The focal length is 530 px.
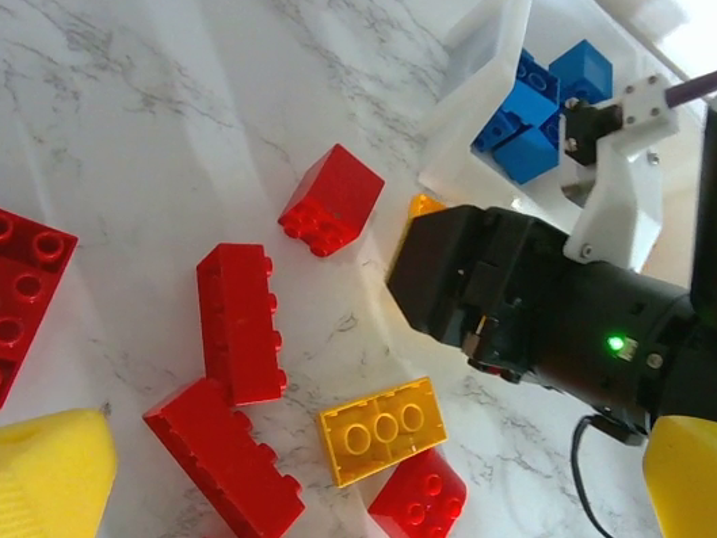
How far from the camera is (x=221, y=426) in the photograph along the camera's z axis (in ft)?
0.628

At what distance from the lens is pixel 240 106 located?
273mm

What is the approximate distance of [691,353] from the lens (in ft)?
0.532

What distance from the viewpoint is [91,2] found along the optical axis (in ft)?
0.804

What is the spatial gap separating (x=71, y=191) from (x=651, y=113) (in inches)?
9.21

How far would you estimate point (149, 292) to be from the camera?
22.2 cm

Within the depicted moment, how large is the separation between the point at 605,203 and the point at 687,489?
14.2 centimetres

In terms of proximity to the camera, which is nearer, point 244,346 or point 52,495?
point 52,495

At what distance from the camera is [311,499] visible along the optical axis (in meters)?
0.233

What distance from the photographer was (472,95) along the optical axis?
0.942 ft

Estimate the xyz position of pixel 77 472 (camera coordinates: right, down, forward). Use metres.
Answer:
(-0.044, 0.032, 0.084)

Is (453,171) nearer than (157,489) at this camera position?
No

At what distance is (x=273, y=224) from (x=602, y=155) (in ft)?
0.498

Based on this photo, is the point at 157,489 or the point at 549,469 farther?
the point at 549,469

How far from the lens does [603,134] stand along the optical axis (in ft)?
0.707

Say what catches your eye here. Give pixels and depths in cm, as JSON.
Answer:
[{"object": "loose red bricks", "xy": [241, 325], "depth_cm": 20.6}, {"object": "marble table", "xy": [105, 115], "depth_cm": 23.3}]

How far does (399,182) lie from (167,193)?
13.7cm

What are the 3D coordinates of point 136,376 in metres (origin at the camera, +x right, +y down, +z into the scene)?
(-0.087, 0.042, 0.210)
